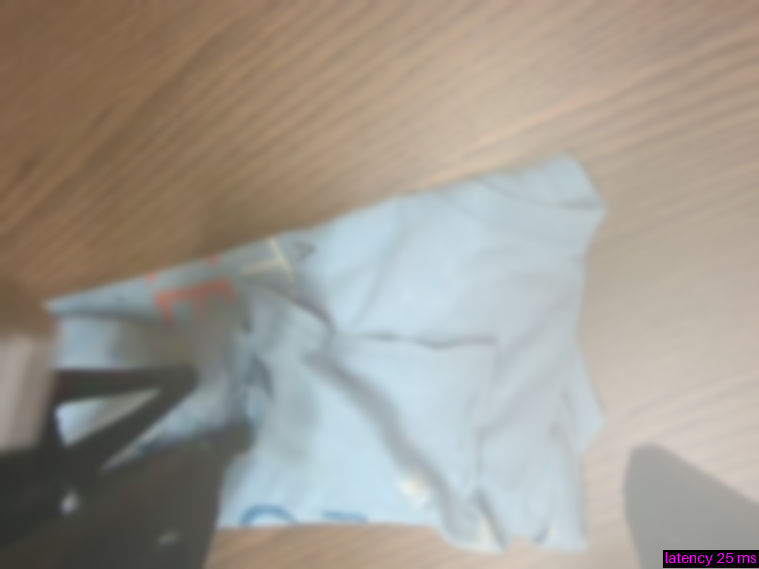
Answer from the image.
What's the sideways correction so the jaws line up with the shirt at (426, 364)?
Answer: 0.2 cm right
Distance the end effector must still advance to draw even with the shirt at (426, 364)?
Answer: about 17.0 cm
